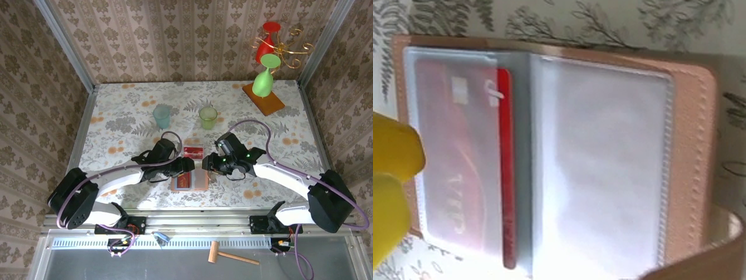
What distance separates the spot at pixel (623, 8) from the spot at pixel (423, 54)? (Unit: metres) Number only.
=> 0.089
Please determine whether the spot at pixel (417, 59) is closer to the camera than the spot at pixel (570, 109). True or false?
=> false
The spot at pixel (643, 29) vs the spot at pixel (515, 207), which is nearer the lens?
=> spot at pixel (643, 29)
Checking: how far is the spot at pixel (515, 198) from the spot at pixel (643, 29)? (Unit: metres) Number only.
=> 0.082
